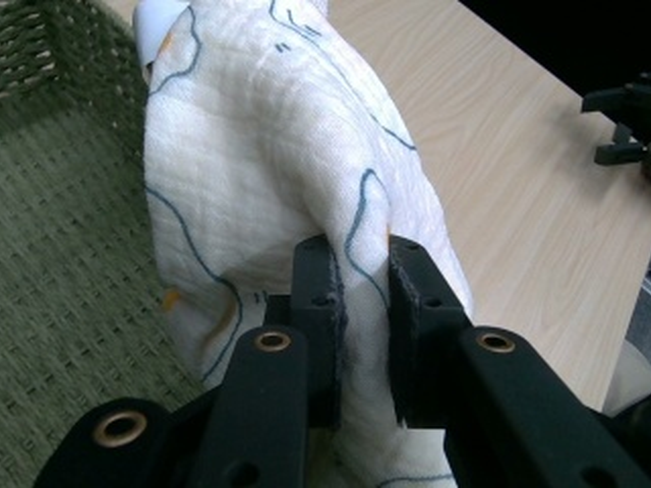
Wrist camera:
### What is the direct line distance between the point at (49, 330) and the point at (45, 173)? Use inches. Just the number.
4.4

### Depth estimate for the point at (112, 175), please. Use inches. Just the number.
12.2

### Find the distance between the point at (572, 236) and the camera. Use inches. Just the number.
17.4

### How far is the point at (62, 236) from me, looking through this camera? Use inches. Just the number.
11.0

